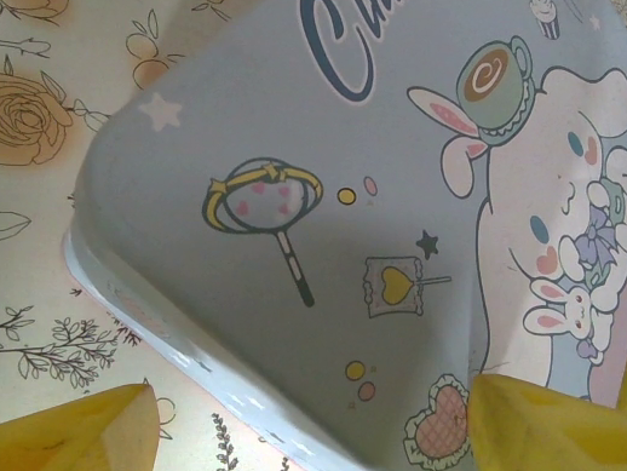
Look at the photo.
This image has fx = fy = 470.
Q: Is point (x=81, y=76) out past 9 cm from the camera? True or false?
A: True
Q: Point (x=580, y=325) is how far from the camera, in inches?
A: Roughly 4.7 in
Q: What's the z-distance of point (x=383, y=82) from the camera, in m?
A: Roughly 0.097 m
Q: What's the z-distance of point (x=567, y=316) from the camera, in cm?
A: Roughly 11.7 cm
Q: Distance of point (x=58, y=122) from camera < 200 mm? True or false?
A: True
